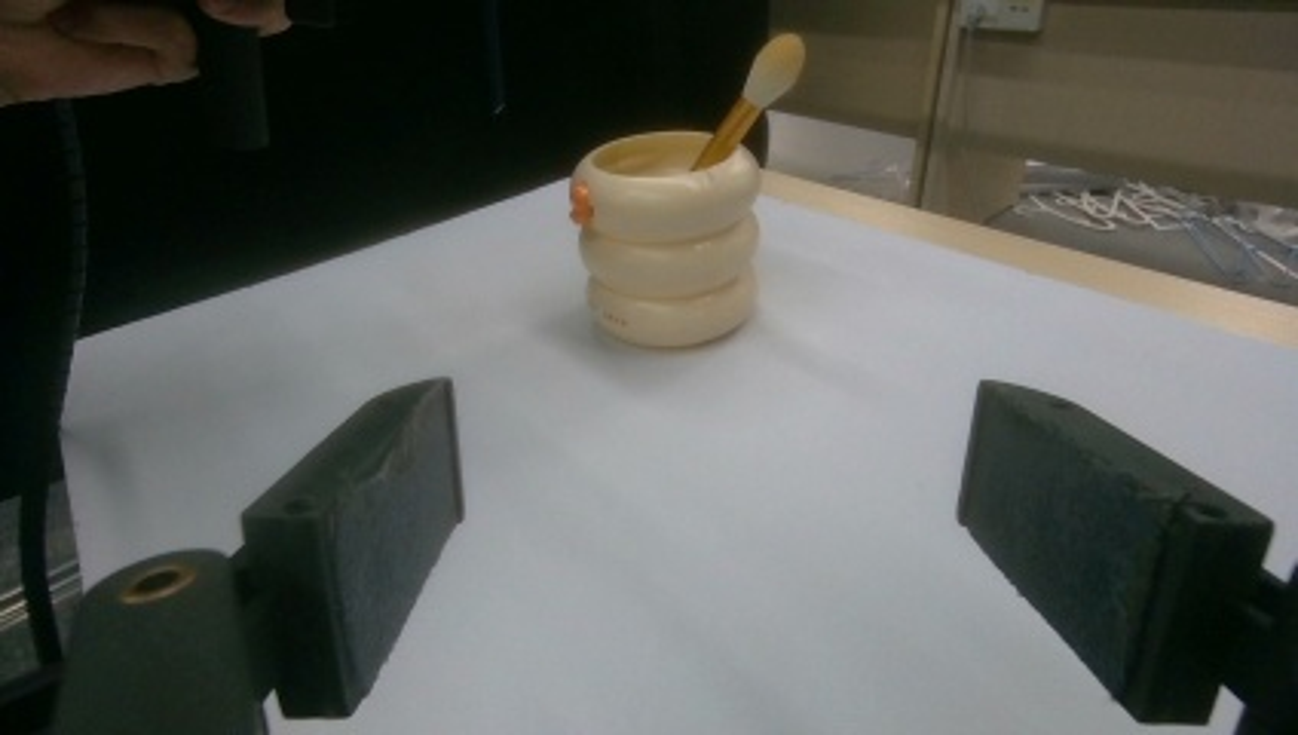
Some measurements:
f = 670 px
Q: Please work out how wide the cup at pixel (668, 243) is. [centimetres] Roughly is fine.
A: 10 cm.
